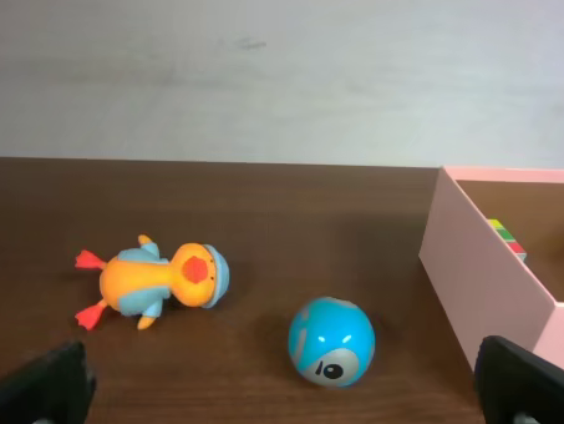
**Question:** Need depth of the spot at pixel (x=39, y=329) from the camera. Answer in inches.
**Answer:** Roughly 12.7 inches

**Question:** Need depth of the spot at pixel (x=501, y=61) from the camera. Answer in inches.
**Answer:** Roughly 21.6 inches

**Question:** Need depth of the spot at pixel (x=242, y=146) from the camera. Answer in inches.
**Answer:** Roughly 24.2 inches

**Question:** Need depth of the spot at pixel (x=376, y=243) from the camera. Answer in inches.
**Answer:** Roughly 17.4 inches

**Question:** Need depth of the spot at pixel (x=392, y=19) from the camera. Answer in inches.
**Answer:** Roughly 20.7 inches

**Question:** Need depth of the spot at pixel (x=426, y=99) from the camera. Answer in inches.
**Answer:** Roughly 22.7 inches

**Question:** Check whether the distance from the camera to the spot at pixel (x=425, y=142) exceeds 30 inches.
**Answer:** No

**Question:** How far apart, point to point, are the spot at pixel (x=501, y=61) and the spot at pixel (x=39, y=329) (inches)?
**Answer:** Roughly 24.5 inches

